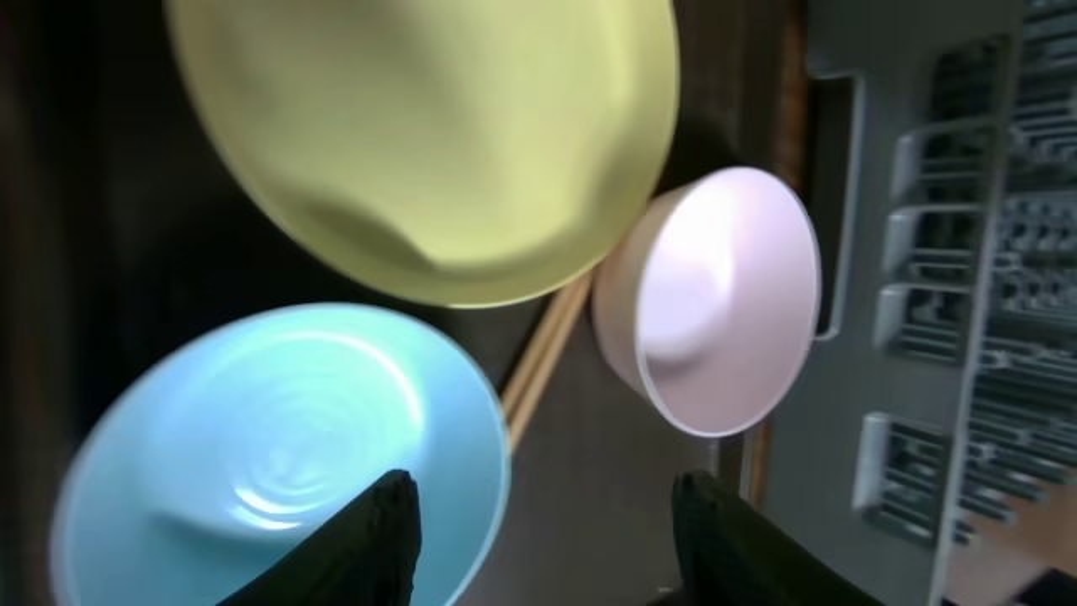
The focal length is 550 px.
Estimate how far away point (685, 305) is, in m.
0.287
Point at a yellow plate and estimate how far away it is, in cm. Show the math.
Location: (440, 132)
Opposite edges: (221, 153), (665, 153)
Size in the image = 665 − 221 = 444 px
Real size ≈ 17.0 cm
Distance = focal length × real size / size in the image = 550 × 17.0 / 444 = 21.1 cm
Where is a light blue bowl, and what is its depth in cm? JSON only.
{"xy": [323, 394], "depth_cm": 19.5}
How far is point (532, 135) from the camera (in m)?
0.227
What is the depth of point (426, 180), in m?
0.206
